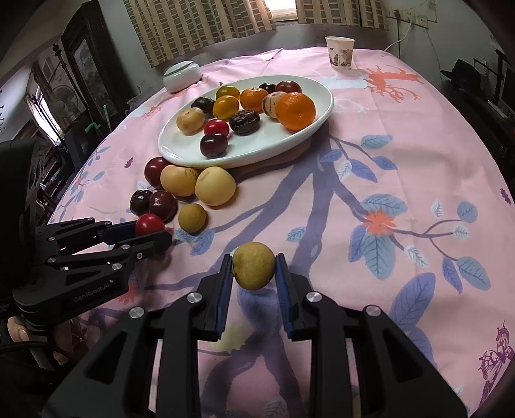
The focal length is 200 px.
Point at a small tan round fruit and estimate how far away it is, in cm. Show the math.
Location: (253, 258)
Endpoints: (253, 242), (253, 290)
Span in the image = 290 - 242 = 48 px
Real span ≈ 2.8 cm
Depth = focal length * real span / span in the image = 200 * 2.8 / 48 = 11.7 cm
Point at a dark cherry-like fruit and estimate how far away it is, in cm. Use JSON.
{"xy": [213, 144], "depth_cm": 21.6}
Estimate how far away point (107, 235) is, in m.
0.14
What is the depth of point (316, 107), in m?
0.24
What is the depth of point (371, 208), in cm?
14.4
